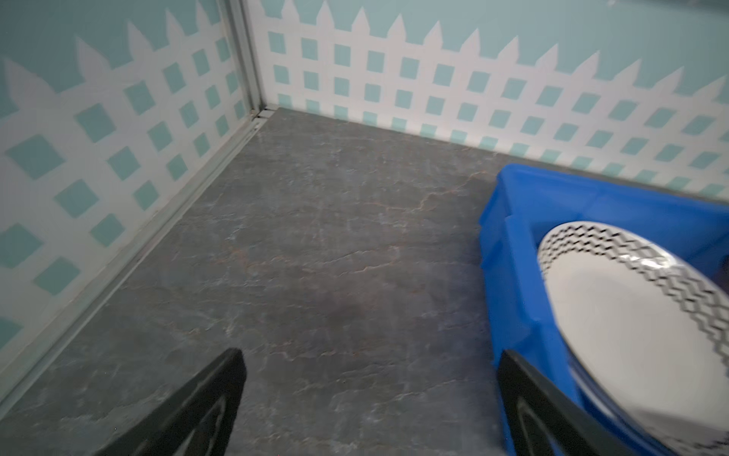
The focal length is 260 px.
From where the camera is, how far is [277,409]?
20.3 cm

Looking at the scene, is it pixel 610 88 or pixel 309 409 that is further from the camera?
pixel 610 88

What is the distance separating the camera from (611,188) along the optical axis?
266 millimetres

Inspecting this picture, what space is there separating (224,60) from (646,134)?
74.2 cm

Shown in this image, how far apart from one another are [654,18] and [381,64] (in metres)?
0.382

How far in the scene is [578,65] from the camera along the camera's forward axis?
39.6 cm

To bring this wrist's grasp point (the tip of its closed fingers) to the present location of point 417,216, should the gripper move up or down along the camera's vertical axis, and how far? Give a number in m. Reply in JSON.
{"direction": "up", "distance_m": 0.056}

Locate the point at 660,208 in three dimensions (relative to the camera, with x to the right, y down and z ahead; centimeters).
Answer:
(30.6, -1.1, 26.7)

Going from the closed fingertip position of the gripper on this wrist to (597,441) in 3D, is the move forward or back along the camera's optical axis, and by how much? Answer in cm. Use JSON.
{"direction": "back", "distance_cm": 3.7}

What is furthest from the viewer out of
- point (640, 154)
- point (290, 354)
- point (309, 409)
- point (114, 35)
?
point (640, 154)

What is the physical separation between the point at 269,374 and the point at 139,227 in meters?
0.284

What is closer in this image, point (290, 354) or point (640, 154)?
point (290, 354)

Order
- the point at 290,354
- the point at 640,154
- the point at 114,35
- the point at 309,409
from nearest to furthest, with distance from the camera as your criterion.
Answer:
the point at 309,409 < the point at 290,354 < the point at 114,35 < the point at 640,154

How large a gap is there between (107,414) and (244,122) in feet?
1.482

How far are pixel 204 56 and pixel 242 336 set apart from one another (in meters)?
0.400

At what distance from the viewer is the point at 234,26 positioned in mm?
422

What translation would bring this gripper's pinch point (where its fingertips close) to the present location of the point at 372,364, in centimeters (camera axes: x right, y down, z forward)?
(0.4, 7.1, 13.5)

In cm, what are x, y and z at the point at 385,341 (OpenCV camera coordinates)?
(1.6, 10.8, 24.3)

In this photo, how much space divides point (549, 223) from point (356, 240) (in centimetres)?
23.0

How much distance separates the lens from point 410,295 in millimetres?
275

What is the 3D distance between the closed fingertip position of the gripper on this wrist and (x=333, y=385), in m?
0.150

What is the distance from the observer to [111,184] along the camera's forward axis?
0.985 ft

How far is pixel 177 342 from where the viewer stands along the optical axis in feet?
0.742

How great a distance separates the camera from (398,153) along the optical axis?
43.5 cm

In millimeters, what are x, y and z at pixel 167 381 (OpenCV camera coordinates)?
(-165, 123, 208)

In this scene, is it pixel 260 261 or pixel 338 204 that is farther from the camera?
pixel 338 204

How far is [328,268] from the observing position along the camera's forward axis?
0.938 ft
